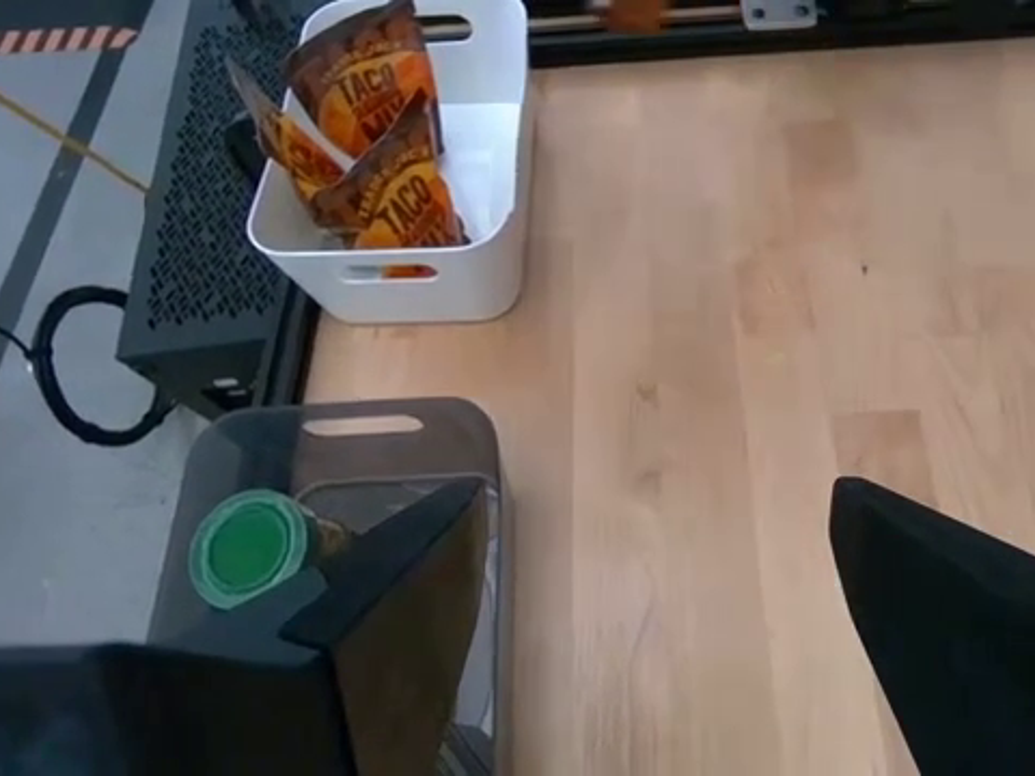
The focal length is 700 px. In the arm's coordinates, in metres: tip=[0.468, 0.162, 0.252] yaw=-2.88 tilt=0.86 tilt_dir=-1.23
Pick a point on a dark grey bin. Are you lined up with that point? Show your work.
Dark grey bin: pixel (369, 440)
Going straight down, the gripper lands at: (668, 694)
Error right in the image ~ -0.139 m
Error up in the image ~ 0.110 m
Image right, in the arm's axes = (cos(yaw), sin(yaw)) = (cos(-2.88), sin(-2.88)) = (-0.966, -0.259)
Image up, in the arm's axes = (-sin(yaw), cos(yaw)) = (0.259, -0.966)
Move = error right * image right + error up * image up = -0.139 * (-0.966, -0.259) + 0.110 * (0.259, -0.966) = (0.163, -0.070) m
Goal = tip + move = (0.468, 0.162) + (0.163, -0.070) = (0.631, 0.092) m
Distance to move = sqrt(0.163**2 + (-0.070)**2) = 0.177 m
Lined up (within 0.02 m)? 0.177 >= 0.02, so no
